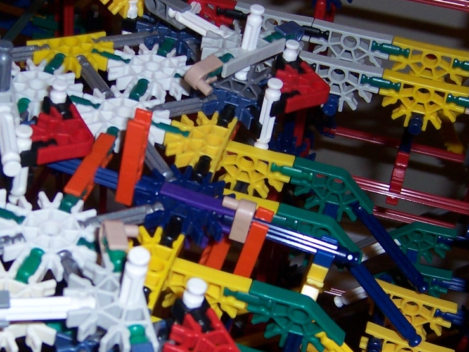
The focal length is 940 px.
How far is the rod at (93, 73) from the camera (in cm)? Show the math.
Edge pixels: (77, 56), (111, 97)
Actual size ~ 2.3 cm
Size in pixels = sqrt((111 - 77)**2 + (97 - 56)**2) = 53 px
Distance from the camera = focal length * actual size / size in pixels = 940 * 2.3 / 53 = 40.8 cm
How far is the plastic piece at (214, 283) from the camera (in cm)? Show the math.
Edge pixels: (164, 288), (247, 305)
Actual size ~ 3.0 cm
Size in pixels = sqrt((247 - 164)**2 + (305 - 288)**2) = 85 px
Distance from the camera = focal length * actual size / size in pixels = 940 * 3.0 / 85 = 33.2 cm
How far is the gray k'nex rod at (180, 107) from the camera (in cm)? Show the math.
Edge pixels: (154, 110), (206, 100)
Actual size ~ 2.2 cm
Size in pixels = sqrt((206 - 154)**2 + (110 - 100)**2) = 53 px
Distance from the camera = focal length * actual size / size in pixels = 940 * 2.2 / 53 = 39.0 cm
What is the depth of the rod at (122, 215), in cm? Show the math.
Edge pixels: (84, 226), (163, 209)
Actual size ~ 2.9 cm
Size in pixels = sqrt((163 - 84)**2 + (226 - 209)**2) = 81 px
Distance from the camera = focal length * actual size / size in pixels = 940 * 2.9 / 81 = 33.7 cm
